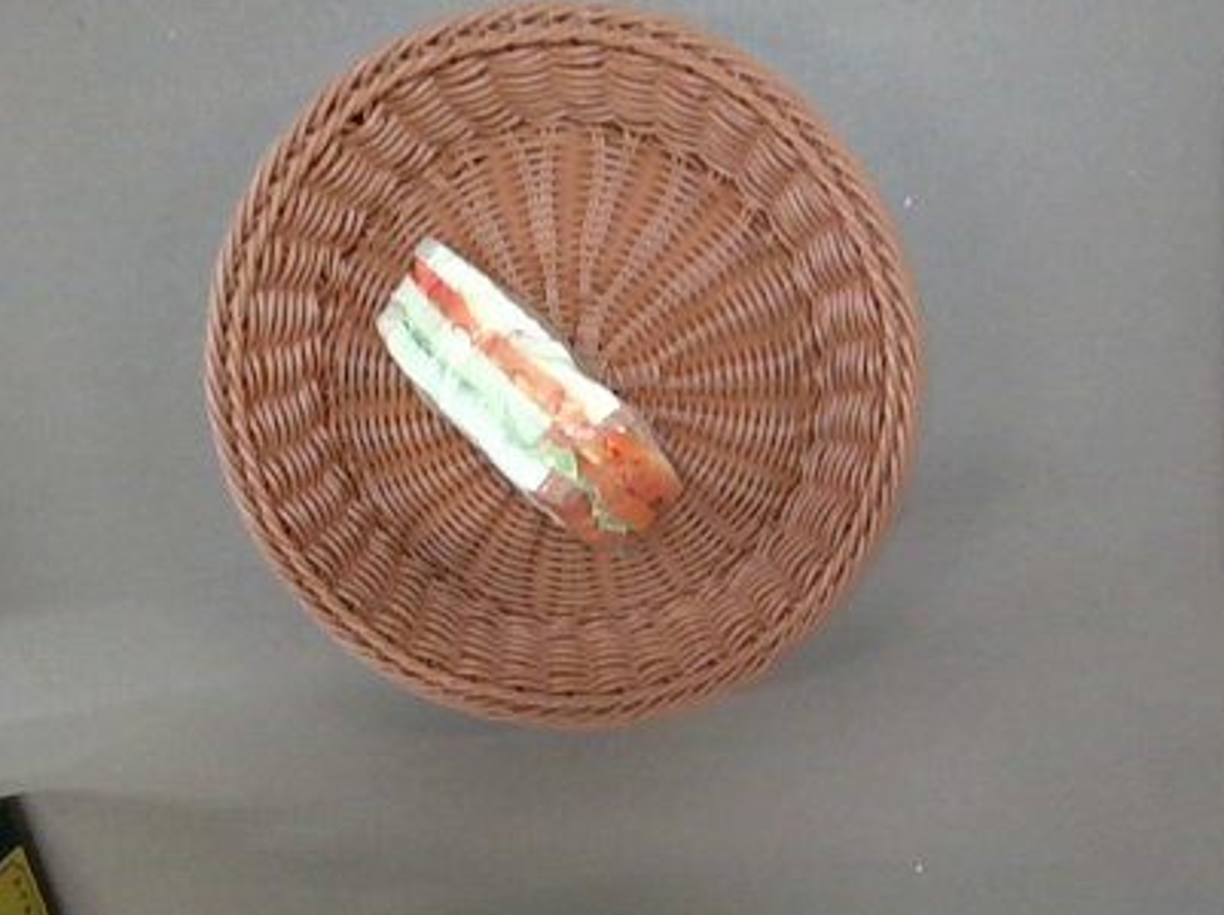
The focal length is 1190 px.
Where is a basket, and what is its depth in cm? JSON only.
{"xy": [746, 553], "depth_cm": 54.9}
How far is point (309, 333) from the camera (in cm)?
51.5
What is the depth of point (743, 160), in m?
0.49
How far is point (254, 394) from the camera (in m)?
0.49
